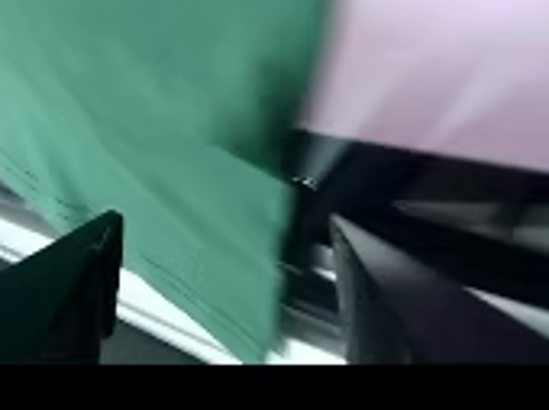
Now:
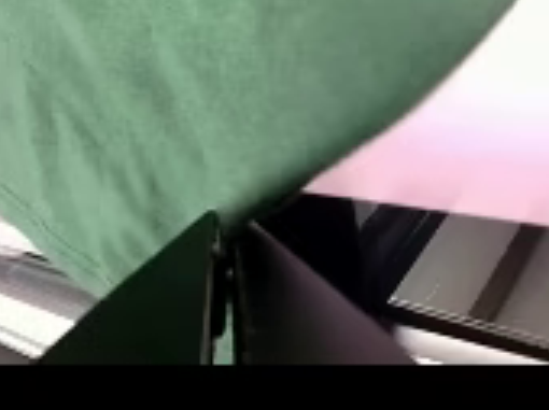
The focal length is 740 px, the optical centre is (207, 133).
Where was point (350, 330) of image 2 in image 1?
on the gripper
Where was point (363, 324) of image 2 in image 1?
on the gripper
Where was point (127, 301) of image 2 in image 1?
on the gripper
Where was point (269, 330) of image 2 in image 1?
on the gripper
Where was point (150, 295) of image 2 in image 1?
on the gripper
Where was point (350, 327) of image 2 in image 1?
on the gripper
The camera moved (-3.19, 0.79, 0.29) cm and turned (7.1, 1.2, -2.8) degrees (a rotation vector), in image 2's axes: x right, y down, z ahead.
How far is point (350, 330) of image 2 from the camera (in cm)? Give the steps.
Match in image 1: it moves with the camera, so can't triangulate
Depth ~ 13.0 cm
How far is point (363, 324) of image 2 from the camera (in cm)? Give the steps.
Match in image 1: it moves with the camera, so can't triangulate
Depth ~ 13.2 cm
